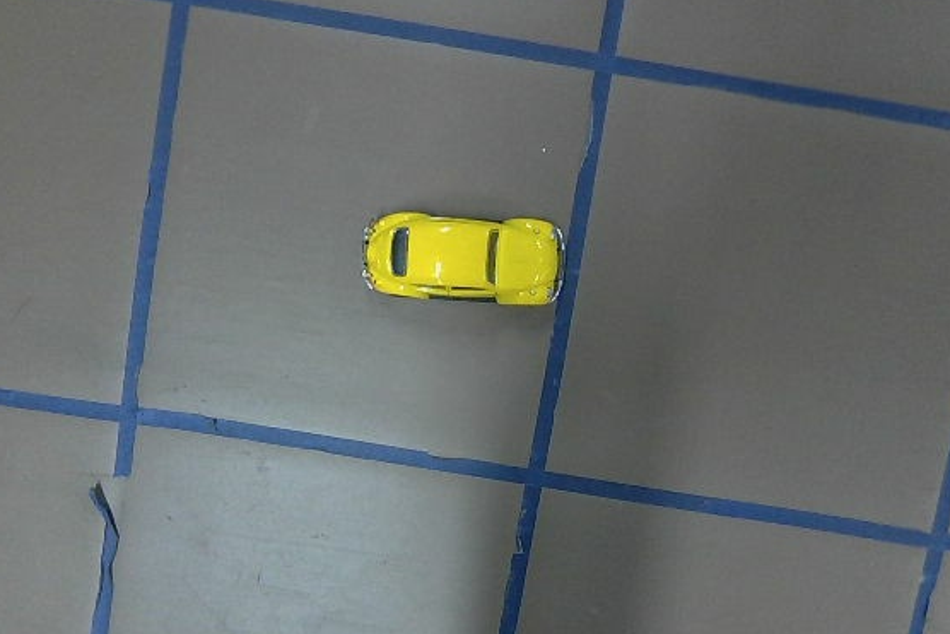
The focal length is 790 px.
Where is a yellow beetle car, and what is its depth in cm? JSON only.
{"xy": [419, 255], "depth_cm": 42.3}
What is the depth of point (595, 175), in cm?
45.3
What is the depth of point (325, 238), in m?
0.457
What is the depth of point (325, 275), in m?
0.459
